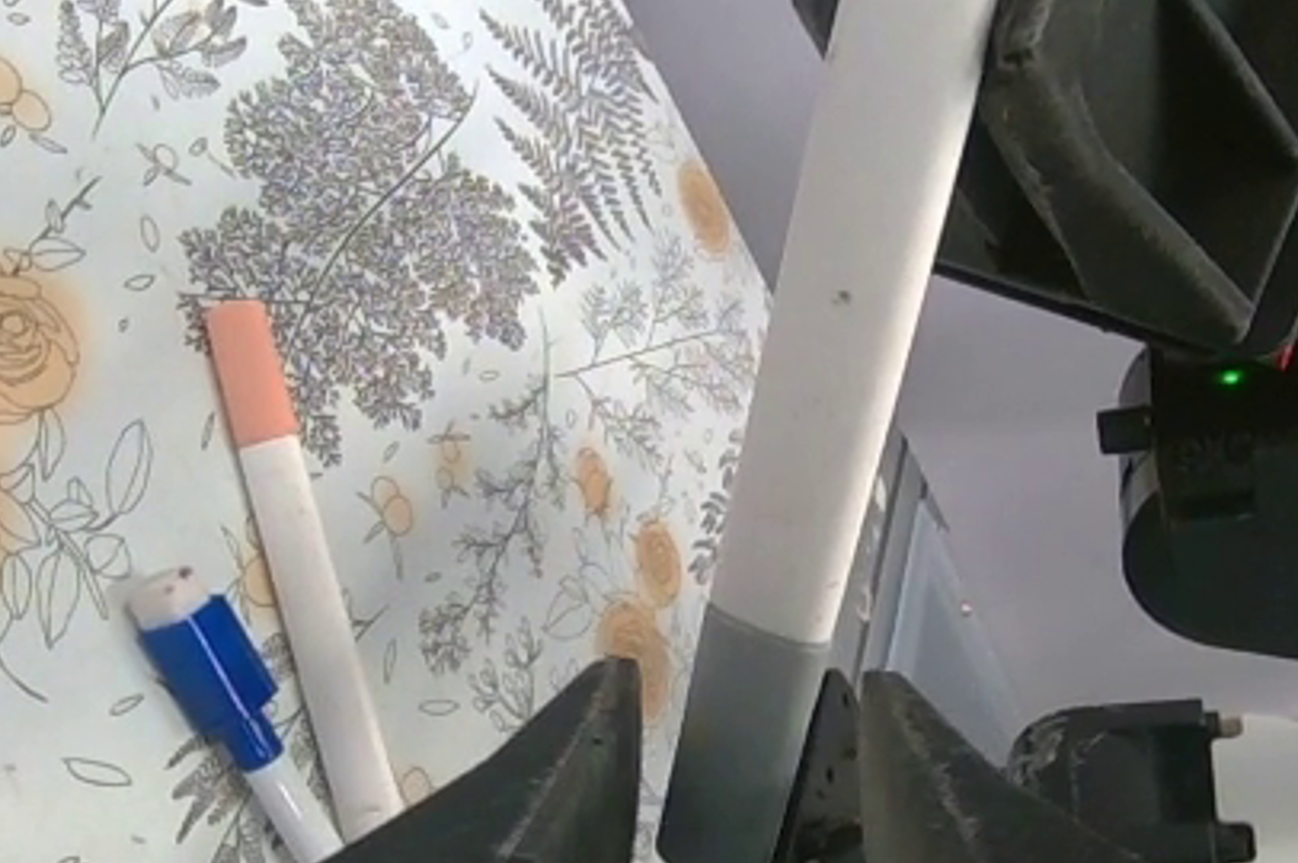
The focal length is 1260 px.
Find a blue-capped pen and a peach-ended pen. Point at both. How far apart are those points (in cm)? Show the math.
Blue-capped pen: pixel (190, 628), depth ≈ 22.8 cm
Peach-ended pen: pixel (241, 324), depth ≈ 26.1 cm
Gap in the image plane ≈ 6.1 cm
Depth gap = 26.1 - 22.8 = 3.3 cm
Distance = sqrt(gap in the image plane^2 + depth gap^2) = sqrt(6.1^2 + 3.3^2) = 6.9 cm
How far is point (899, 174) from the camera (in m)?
0.10
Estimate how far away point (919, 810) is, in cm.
10.1
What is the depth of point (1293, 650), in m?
0.29
